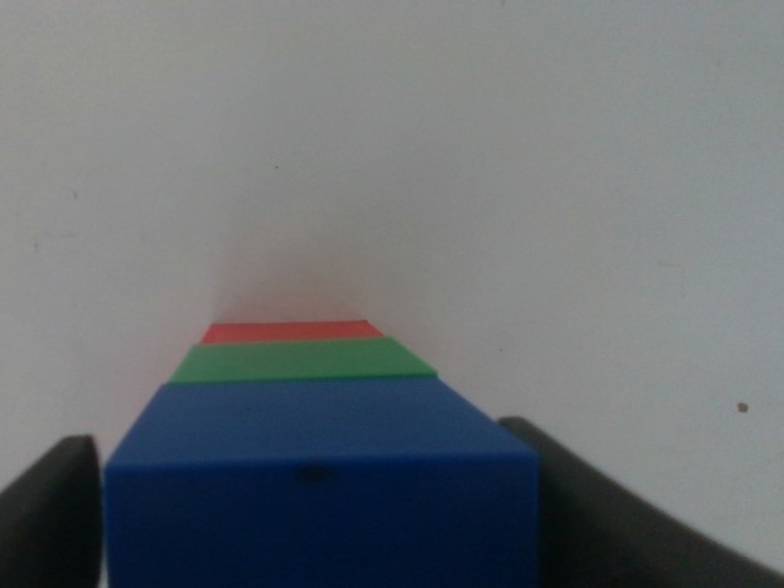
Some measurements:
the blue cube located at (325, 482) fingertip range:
3 cm
